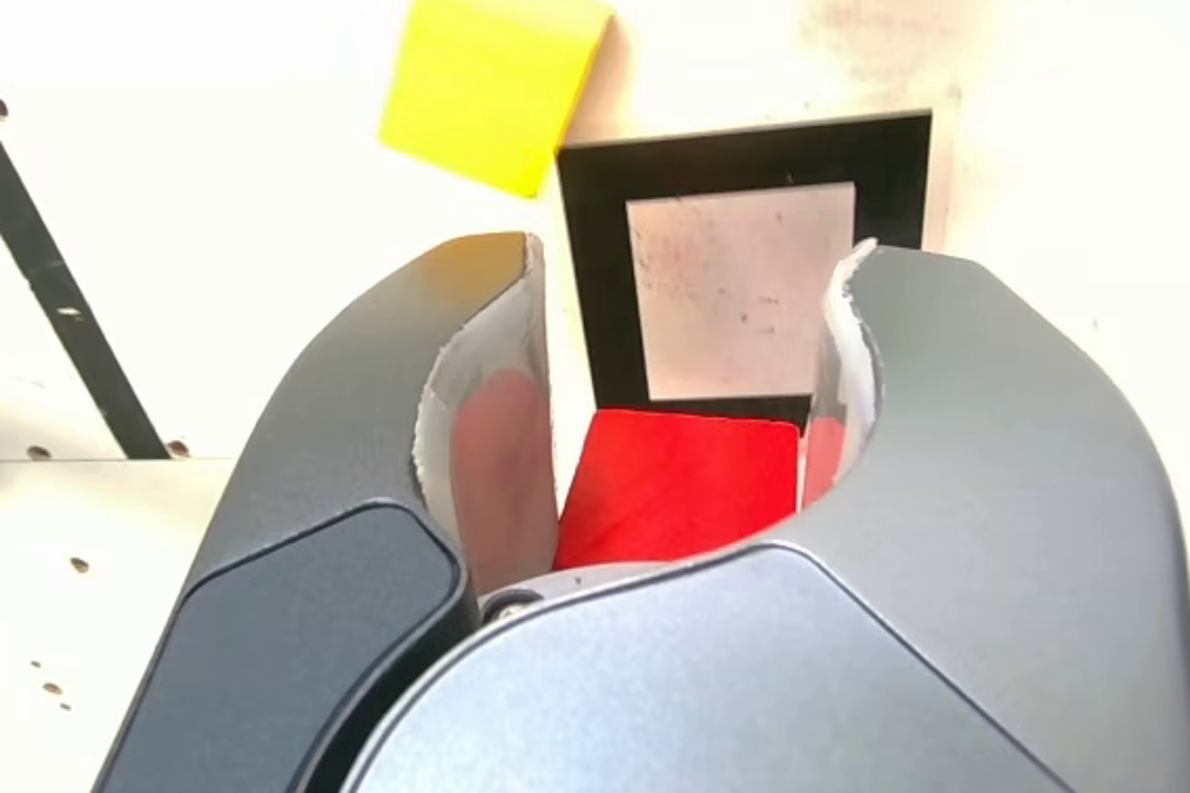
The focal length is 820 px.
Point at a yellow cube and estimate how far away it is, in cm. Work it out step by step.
Pixel: (500, 43)
Opposite edges: (404, 38), (574, 104)
Span in the image = sqrt((574 - 404)**2 + (104 - 38)**2) = 182 px
Physical span ~ 3.9 cm
Distance = focal length * physical span / span in the image = 820 * 3.9 / 182 = 17.6 cm
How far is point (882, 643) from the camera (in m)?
0.055
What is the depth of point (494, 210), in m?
0.239
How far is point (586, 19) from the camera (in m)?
0.185
